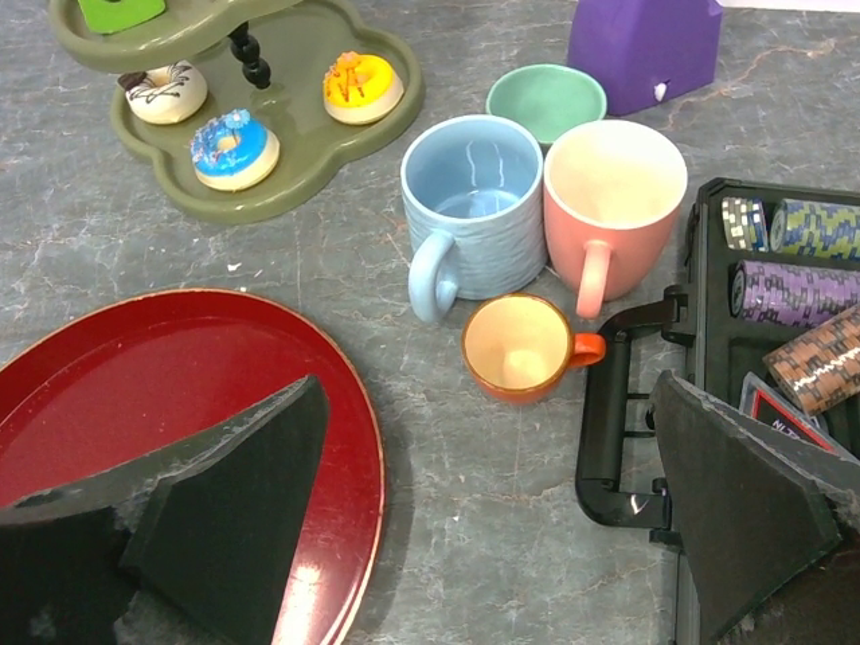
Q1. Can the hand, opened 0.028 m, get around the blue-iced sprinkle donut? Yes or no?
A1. No

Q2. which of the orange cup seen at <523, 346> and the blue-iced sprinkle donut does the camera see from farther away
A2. The blue-iced sprinkle donut

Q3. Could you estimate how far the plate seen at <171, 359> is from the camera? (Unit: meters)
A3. Roughly 0.407 m

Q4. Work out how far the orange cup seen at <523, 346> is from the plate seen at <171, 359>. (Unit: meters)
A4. Roughly 0.251 m

